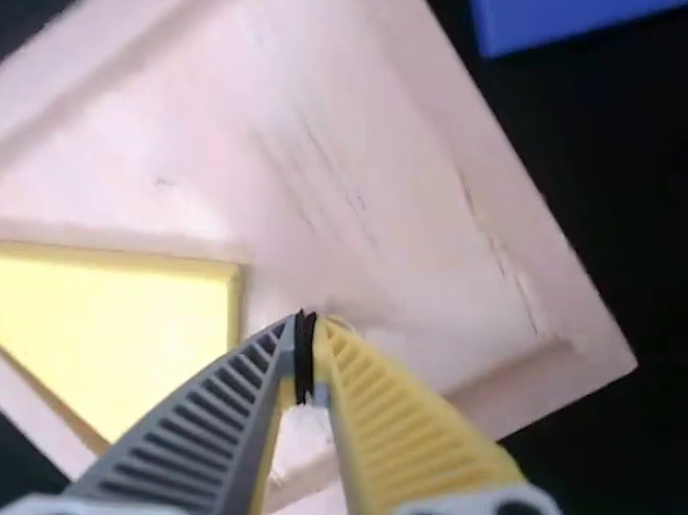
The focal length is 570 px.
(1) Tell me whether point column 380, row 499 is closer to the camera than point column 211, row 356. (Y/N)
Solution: Y
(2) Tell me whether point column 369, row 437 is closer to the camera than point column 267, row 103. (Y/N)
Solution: Y
